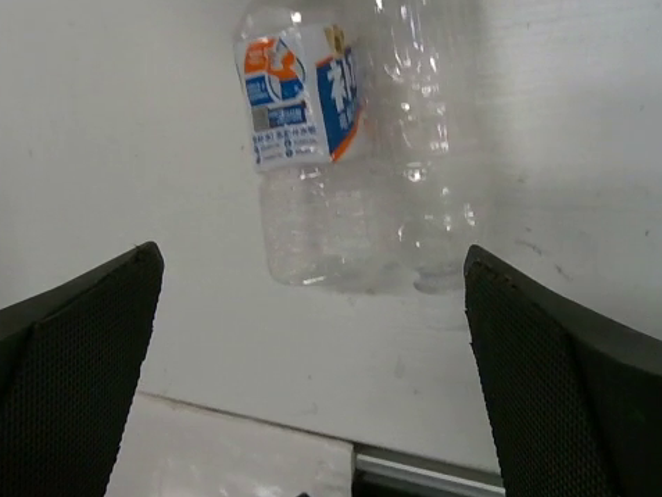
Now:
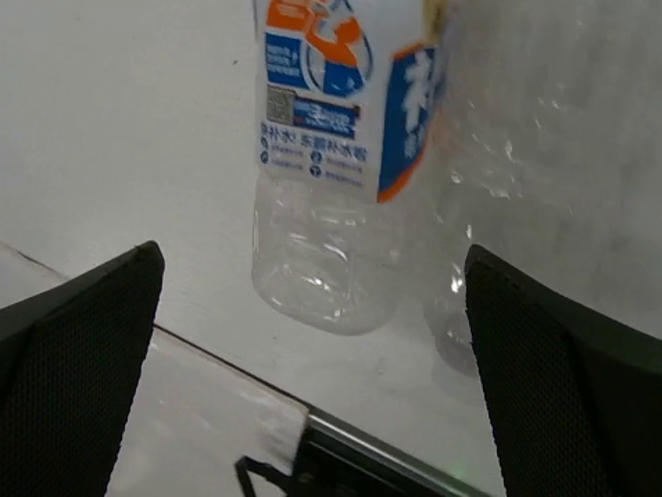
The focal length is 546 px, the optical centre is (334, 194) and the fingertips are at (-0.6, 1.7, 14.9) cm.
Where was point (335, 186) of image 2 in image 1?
[303, 159]
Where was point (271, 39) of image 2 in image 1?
[248, 81]
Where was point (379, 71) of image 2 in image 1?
[310, 75]
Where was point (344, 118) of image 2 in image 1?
[298, 111]
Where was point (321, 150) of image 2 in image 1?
[289, 137]
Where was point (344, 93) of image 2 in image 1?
[294, 95]
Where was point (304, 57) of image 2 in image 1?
[268, 84]
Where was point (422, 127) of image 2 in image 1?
[348, 109]
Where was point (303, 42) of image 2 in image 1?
[266, 75]
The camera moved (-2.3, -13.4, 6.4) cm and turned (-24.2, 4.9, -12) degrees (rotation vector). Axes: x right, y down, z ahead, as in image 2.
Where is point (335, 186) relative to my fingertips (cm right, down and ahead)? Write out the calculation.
Same point in image 1: (303, 159)
Lens distortion: small
Without the rotation = (303, 159) rotated by (24.2, -4.9, 12) degrees = (284, -107)
Shift in y = -107 - 186 = -293 px
Pixels from centre = -107 - 194 = -301 px
Depth = (focal length * move down - pixels from centre * move ahead) / shift = (546 * (-13.4) - (-301) * 6.4) / (-293) = (-7316.4 - (-1926.4)) / (-293) = -5390 / (-293) = 18.4 cm
Right of the camera = (x - centre x) * depth / focal length = (335 - 334) * 18.4 / 546 = 0.0 cm
Down from the camera = (y - centre y) * depth / focal length = (186 - 194) * 18.4 / 546 = -0.3 cm
Offset = (right, down, depth) - fingertips = (0.0, -0.3, 18.4) - (-0.6, 1.7, 14.9) = (0.6, -2.0, 3.5) cm
Would the fingertips close on that exact spot? no
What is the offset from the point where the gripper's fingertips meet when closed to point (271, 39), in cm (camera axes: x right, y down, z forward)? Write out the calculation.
Same point in image 1: (248, 81)
Lens distortion: small
Without the rotation = (248, 81) rotated by (24.2, -4.9, 12) degrees = (234, -231)
Shift in y = -231 - 39 = -270 px
Pixels from centre = -231 - 194 = -425 px
Depth = (focal length * move down - pixels from centre * move ahead) / shift = (546 * (-13.4) - (-425) * 6.4) / (-270) = (-7316.4 - (-2720)) / (-270) = -4596.4 / (-270) = 17.0 cm
Right of the camera = (x - centre x) * depth / focal length = (271 - 334) * 17.0 / 546 = -2.0 cm
Down from the camera = (y - centre y) * depth / focal length = (39 - 194) * 17.0 / 546 = -4.8 cm
Offset = (right, down, depth) - fingertips = (-2.0, -4.8, 17.0) - (-0.6, 1.7, 14.9) = (-1.4, -6.5, 2.1) cm
Would the fingertips close on that exact spot? no
